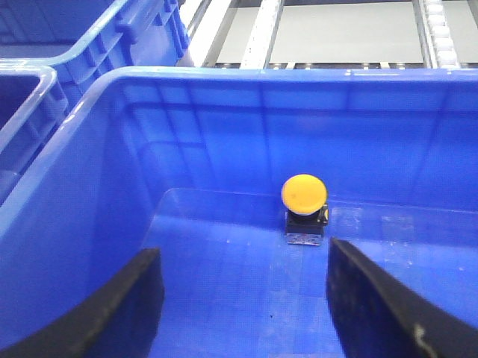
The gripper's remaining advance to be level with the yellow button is 7.1 inches.
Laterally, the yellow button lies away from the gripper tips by 2.1 inches to the right.
